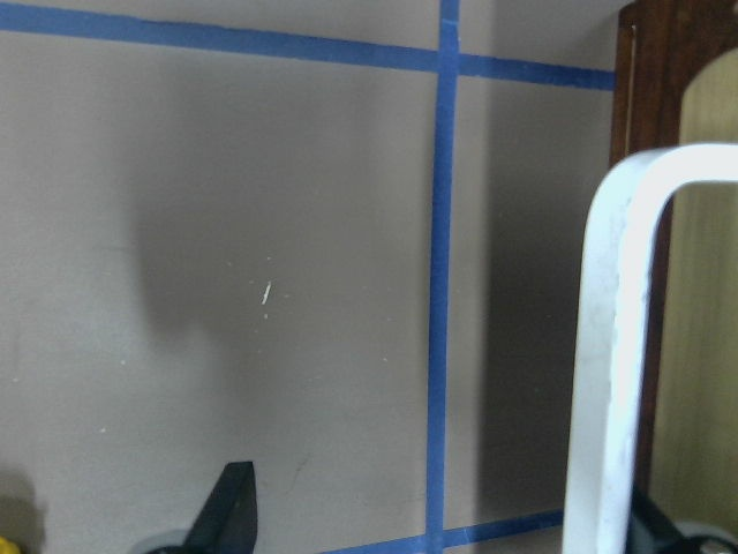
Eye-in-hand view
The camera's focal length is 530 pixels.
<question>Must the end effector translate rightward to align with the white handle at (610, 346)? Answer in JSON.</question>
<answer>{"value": true}</answer>
